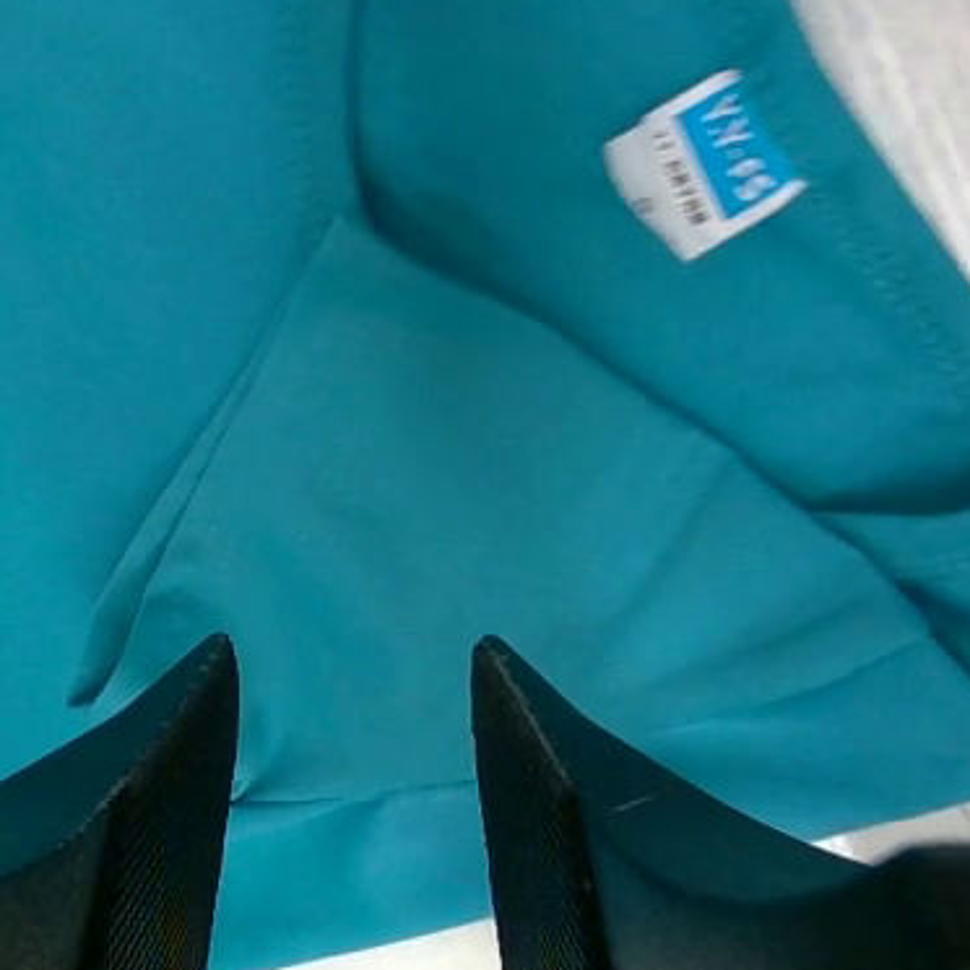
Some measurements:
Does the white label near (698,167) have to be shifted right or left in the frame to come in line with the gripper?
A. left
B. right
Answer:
A
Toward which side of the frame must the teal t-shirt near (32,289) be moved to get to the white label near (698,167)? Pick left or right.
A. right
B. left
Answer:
A
